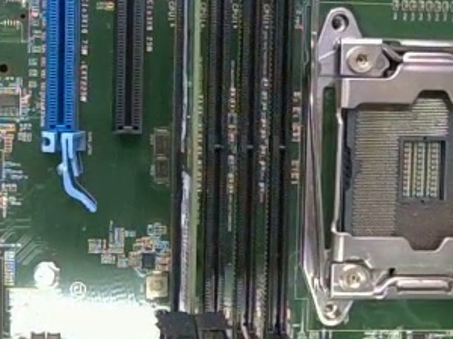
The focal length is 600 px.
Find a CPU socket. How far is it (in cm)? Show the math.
Position in the image: (428, 199)
Opposite edges: (426, 297), (433, 42)
Apparent size = √((433 - 426)² + (297 - 42)²) = 255 px
True size ≈ 8.3 cm
Distance = focal length · true size / apparent size = 600 · 8.3 / 255 = 19.5 cm
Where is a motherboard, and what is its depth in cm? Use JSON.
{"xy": [65, 61], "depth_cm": 18.4}
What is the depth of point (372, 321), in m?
0.197
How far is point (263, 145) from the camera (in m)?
0.191
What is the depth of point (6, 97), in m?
0.189
